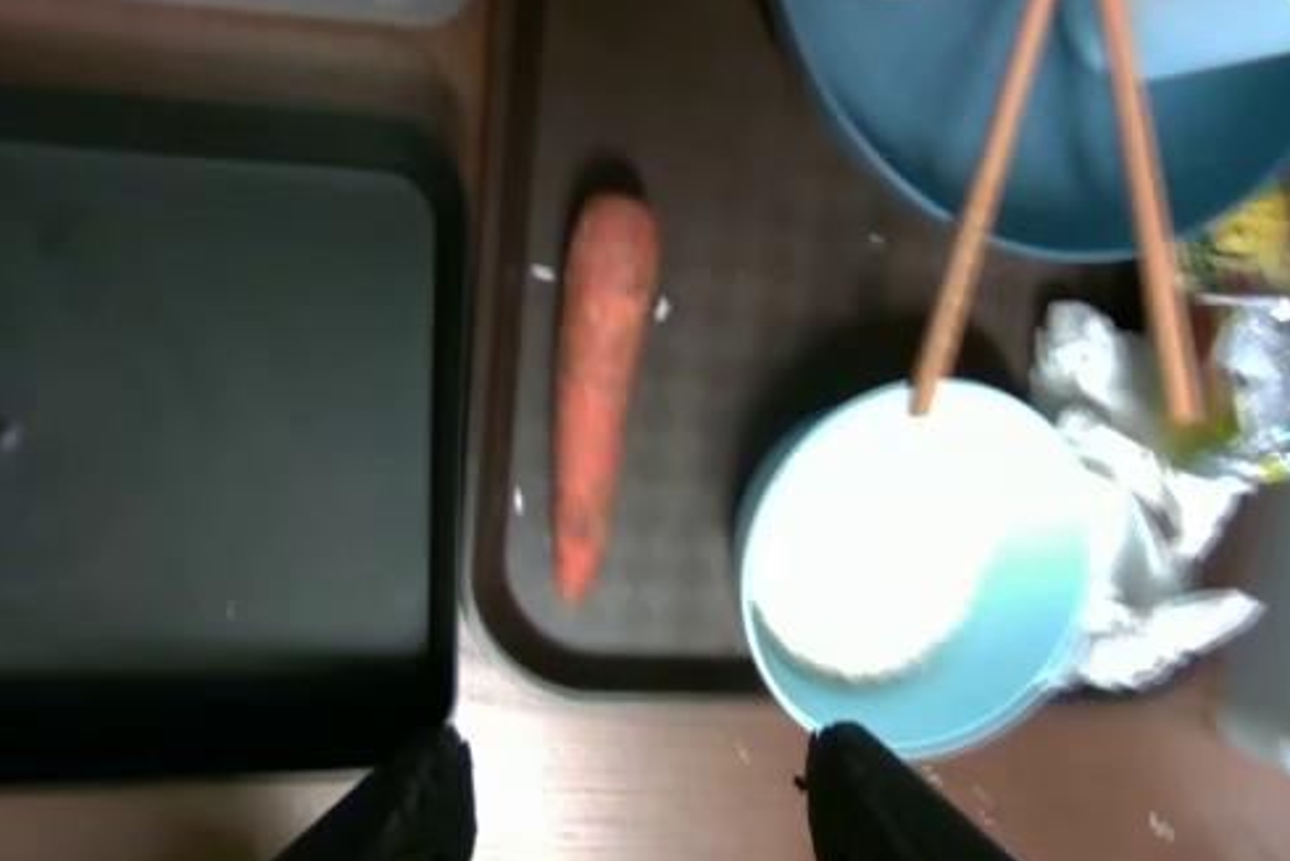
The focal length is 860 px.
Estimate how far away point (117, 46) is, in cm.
23.8
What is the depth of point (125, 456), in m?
0.256
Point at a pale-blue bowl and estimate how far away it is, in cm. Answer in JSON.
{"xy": [904, 53], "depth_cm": 27.5}
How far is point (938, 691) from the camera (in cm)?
28.9
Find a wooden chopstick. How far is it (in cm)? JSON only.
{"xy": [938, 348], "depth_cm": 23.3}
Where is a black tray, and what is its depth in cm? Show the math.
Pixel: (127, 322)
Opposite edges: (125, 98), (125, 775)
Apparent size = 775 - 98 = 677 px
Physical size ≈ 20.6 cm
Depth = focal length · physical size / apparent size = 860 · 20.6 / 677 = 26.2 cm
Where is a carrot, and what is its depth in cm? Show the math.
Pixel: (612, 243)
Opposite edges: (563, 598), (621, 196)
Apparent size = √((621 - 563)² + (598 - 196)²) = 406 px
Physical size ≈ 12.9 cm
Depth = focal length · physical size / apparent size = 860 · 12.9 / 406 = 27.3 cm
